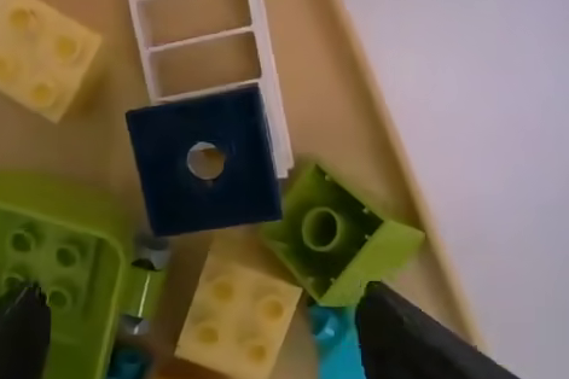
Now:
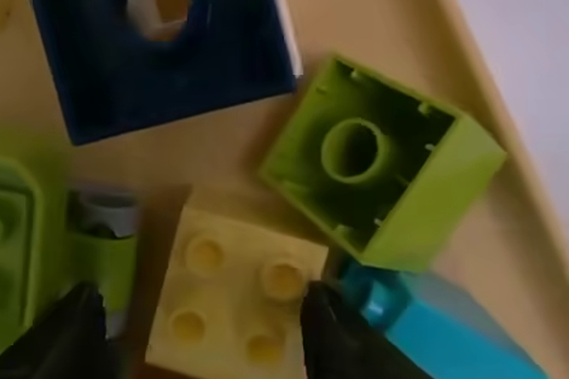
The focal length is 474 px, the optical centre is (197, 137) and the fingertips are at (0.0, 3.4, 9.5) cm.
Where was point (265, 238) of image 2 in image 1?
[260, 282]
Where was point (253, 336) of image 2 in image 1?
[249, 343]
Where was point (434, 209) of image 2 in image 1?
[370, 272]
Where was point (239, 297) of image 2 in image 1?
[241, 319]
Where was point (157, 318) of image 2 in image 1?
[185, 327]
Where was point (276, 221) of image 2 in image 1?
[268, 270]
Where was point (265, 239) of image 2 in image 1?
[260, 283]
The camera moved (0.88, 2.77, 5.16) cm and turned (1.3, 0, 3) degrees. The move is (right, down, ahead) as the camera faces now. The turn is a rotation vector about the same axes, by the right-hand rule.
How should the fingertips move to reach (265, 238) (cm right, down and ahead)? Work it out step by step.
In image 1: (260, 282)
Lens distortion: small
Corrected for the turn = (260, 282) rotated by (-1.3, 0, -3) degrees = (268, 290)
Disparity in y = 290 - 238 = 52 px
Pixels from centre = 290 - 137 = 153 px
Depth = (focal length * move down - pixels from centre * move ahead) / disparity = (474 * 2.77 - 153 * 5.16) / 52 = (1312.98 - 789.48) / 52 = 523.5 / 52 = 10.1 cm
Right of the camera = (x - centre x) * depth / focal length = (265 - 197) * 10.1 / 474 = 1.4 cm
Down from the camera = (y - centre y) * depth / focal length = (238 - 137) * 10.1 / 474 = 2.2 cm
From the fingertips = (right, down, depth) - fingertips = (1.4, 2.2, 10.1) - (0.0, 3.4, 9.5) = (1.4, -1.2, 0.6) cm
Between the fingers? maybe
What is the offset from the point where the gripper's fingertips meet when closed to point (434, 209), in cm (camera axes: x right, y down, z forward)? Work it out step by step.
In image 1: (370, 272)
Lens distortion: small
Corrected for the turn = (370, 272) rotated by (-1.3, 0, -3) degrees = (378, 274)
Disparity in y = 274 - 209 = 65 px
Pixels from centre = 274 - 137 = 137 px
Depth = (focal length * move down - pixels from centre * move ahead) / disparity = (474 * 2.77 - 137 * 5.16) / 65 = (1312.98 - 706.92) / 65 = 606.06 / 65 = 9.3 cm
Right of the camera = (x - centre x) * depth / focal length = (434 - 197) * 9.3 / 474 = 4.7 cm
Down from the camera = (y - centre y) * depth / focal length = (209 - 137) * 9.3 / 474 = 1.4 cm
From the fingertips = (right, down, depth) - fingertips = (4.7, 1.4, 9.3) - (0.0, 3.4, 9.5) = (4.7, -2.0, -0.2) cm
Between the fingers? no
